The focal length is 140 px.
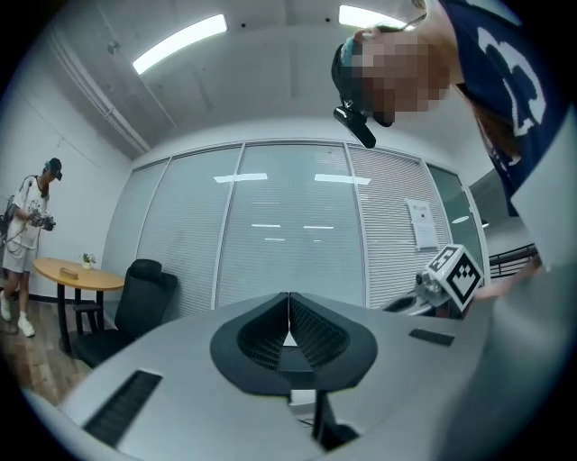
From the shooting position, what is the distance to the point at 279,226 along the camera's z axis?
3.405 feet

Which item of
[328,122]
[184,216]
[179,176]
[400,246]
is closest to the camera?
[400,246]

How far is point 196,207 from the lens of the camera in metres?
1.141

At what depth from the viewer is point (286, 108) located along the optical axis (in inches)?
61.63

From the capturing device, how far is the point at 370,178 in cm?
113.6

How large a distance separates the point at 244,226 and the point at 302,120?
151.2cm

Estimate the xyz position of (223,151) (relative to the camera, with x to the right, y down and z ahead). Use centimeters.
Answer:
(-73.3, -88.4, 134.5)

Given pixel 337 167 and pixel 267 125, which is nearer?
pixel 337 167

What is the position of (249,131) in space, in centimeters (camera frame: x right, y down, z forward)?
(-46.8, -120.2, 142.1)

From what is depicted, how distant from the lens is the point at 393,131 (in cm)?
136.9

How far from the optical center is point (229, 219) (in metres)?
1.079

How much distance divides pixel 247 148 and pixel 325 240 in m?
1.258

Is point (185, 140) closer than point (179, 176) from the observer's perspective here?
No

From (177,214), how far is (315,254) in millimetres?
1353

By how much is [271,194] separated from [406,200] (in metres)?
1.268

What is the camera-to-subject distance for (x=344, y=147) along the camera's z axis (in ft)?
4.121

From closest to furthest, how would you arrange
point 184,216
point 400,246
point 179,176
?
point 400,246 → point 184,216 → point 179,176

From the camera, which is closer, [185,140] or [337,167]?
[337,167]

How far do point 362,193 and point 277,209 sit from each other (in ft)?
2.502

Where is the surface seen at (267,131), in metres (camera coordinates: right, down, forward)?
(-0.240, -1.163, 1.398)

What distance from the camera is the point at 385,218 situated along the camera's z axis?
1010 mm

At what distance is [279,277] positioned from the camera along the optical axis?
92.5cm

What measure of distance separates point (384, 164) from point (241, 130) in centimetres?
172.5
